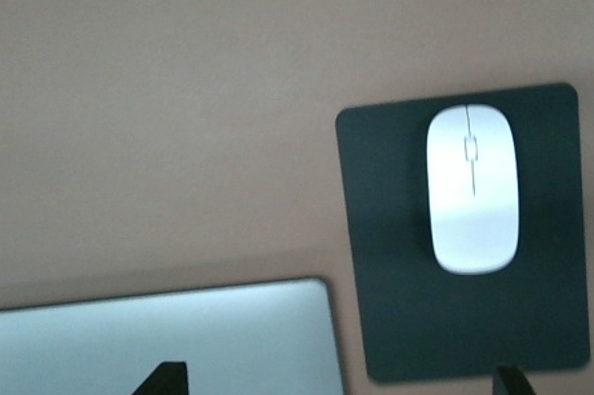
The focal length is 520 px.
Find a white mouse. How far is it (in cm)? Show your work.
Location: (473, 195)
Opposite edges: (469, 106), (477, 272)
Span in pixels = √((477 - 469)² + (272 - 106)²) = 166 px
Physical span ≈ 11.3 cm
Depth = focal length × physical span / span in pixels = 520 × 11.3 / 166 = 35.4 cm
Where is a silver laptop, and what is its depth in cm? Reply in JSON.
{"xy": [38, 370], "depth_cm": 39.5}
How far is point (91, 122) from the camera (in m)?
0.366
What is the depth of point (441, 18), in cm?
34.2
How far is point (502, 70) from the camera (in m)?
0.345
